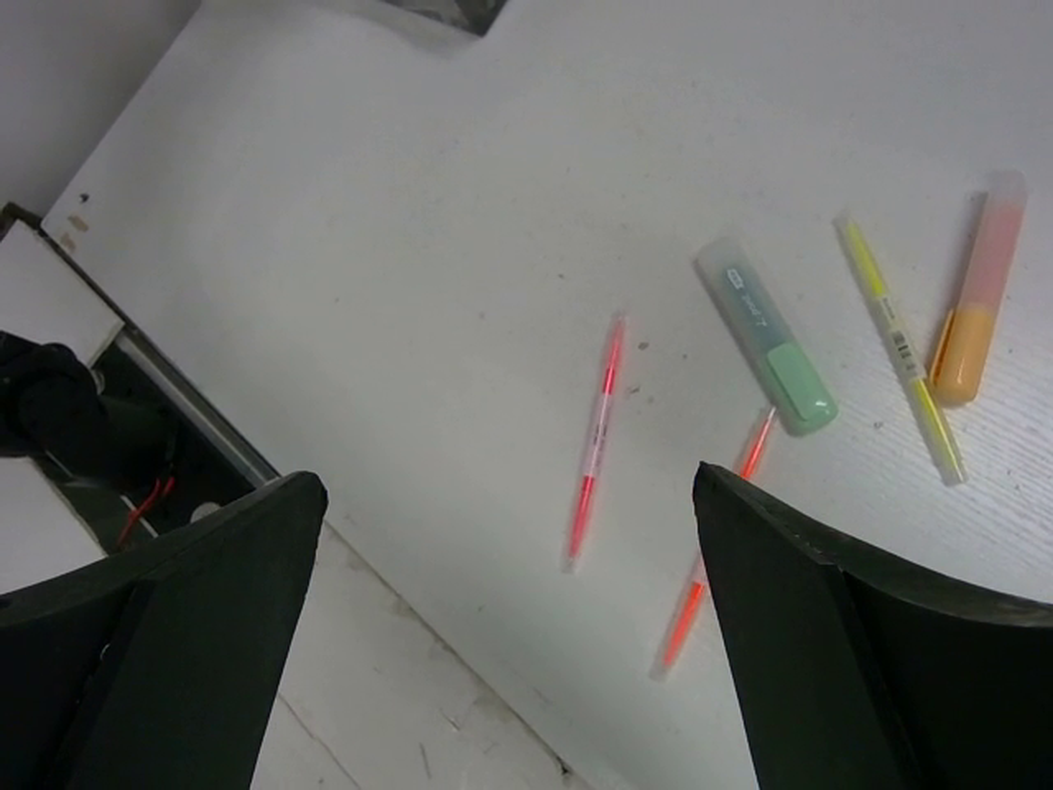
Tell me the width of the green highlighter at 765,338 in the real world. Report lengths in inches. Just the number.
1.1

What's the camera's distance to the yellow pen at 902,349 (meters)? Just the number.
0.326

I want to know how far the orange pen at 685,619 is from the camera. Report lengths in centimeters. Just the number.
33.5

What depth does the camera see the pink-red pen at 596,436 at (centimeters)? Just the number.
37.2

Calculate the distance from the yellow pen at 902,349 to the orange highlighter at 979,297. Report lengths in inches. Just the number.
1.6

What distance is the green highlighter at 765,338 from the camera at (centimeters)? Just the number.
34.4

